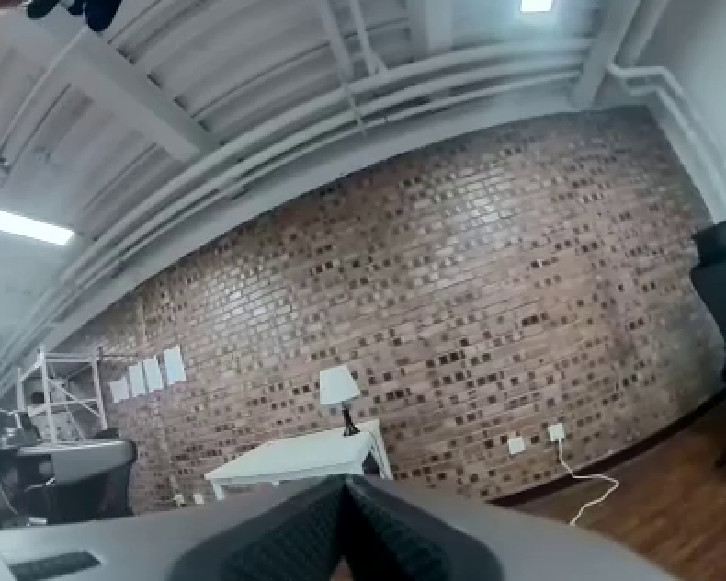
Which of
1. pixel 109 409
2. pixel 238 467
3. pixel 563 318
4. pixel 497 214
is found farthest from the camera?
pixel 109 409

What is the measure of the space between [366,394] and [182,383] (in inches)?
57.54

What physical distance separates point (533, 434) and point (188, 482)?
99.04 inches

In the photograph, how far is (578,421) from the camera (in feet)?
4.170

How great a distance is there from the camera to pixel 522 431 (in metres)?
1.327

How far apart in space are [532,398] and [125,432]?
3330 mm

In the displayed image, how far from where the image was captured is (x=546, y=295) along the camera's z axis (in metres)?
1.475

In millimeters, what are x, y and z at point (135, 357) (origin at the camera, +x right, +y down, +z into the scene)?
(-2059, 545, 1977)

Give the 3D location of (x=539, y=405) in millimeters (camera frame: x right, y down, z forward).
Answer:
(1018, 619, 1345)

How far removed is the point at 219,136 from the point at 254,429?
2128mm

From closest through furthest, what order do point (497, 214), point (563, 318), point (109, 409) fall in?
point (563, 318)
point (497, 214)
point (109, 409)

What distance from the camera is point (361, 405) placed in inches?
60.45

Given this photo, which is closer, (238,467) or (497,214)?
(238,467)

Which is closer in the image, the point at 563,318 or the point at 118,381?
the point at 563,318

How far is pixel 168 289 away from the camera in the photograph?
2.027 metres

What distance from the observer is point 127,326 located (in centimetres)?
206.9

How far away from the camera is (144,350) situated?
1966 millimetres

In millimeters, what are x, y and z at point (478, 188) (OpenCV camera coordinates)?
(735, -660, 1691)

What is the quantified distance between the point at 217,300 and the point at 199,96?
4.626 ft

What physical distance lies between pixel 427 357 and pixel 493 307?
18.83 inches

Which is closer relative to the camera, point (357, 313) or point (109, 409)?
point (357, 313)

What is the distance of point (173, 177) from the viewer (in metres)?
1.941

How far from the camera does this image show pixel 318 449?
3.797 ft
